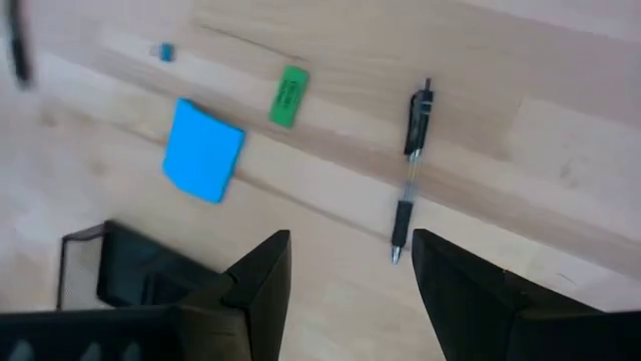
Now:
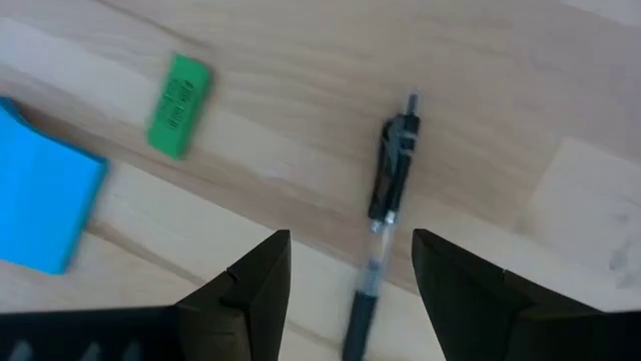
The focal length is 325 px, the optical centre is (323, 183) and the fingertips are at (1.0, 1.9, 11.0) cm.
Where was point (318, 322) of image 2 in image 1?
[374, 223]
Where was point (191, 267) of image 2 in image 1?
[297, 194]
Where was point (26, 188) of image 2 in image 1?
[199, 150]
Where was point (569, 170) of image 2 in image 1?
[529, 118]
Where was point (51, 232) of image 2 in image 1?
[214, 176]
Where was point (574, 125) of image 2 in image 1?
[531, 90]
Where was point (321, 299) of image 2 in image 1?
[376, 208]
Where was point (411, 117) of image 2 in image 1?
[427, 91]
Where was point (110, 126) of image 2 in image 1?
[248, 112]
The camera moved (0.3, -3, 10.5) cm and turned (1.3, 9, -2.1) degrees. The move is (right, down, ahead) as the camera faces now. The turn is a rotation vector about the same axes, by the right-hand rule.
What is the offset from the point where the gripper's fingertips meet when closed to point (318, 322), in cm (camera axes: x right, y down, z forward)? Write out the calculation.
In image 1: (374, 223)
Lens distortion: small
Corrected for the turn = (374, 223) rotated by (-1.3, -9, 2.1) degrees = (321, 231)
Shift in y = 231 − 322 = -91 px
Pixels from centre = 231 − 183 = 48 px
Depth = (focal length × move down − pixels from centre × move ahead) / shift = (325 × (-3) − 48 × 10.5) / (-91) = (-975 − 504) / (-91) = -1479 / (-91) = 16.3 cm
Right of the camera = (x − centre x) × depth / focal length = (318 − 323) × 16.3 / 325 = -0.3 cm
Down from the camera = (y − centre y) × depth / focal length = (322 − 183) × 16.3 / 325 = 7.0 cm
From the fingertips = (right, down, depth) − fingertips = (-0.3, 7.0, 16.3) − (1.0, 1.9, 11.0) = (-1.3, 5.1, 5.3) cm
Between the fingers? no
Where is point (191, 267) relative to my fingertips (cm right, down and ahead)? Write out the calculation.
In image 1: (297, 194)
Lens distortion: small
Corrected for the turn = (297, 194) rotated by (-1.3, -9, 2.1) degrees = (244, 200)
Shift in y = 200 − 267 = -67 px
Pixels from centre = 200 − 183 = 17 px
Depth = (focal length × move down − pixels from centre × move ahead) / shift = (325 × (-3) − 17 × 10.5) / (-67) = (-975 − 178.5) / (-67) = -1153.5 / (-67) = 17.2 cm
Right of the camera = (x − centre x) × depth / focal length = (191 − 323) × 17.2 / 325 = -7.0 cm
Down from the camera = (y − centre y) × depth / focal length = (267 − 183) × 17.2 / 325 = 4.4 cm
From the fingertips = (right, down, depth) − fingertips = (-7.0, 4.4, 17.2) − (1.0, 1.9, 11.0) = (-8.0, 2.5, 6.2) cm
Between the fingers? no
